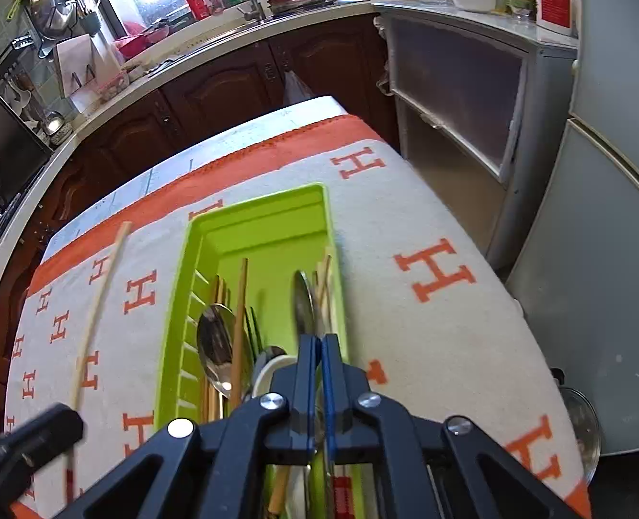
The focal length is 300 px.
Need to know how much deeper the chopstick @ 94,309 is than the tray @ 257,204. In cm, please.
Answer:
4.2 centimeters
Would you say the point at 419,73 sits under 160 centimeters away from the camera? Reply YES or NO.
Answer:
YES
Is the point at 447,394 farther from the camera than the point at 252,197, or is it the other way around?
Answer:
The point at 252,197
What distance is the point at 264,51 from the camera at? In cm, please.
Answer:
72.1 centimeters
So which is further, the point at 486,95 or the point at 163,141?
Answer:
The point at 163,141
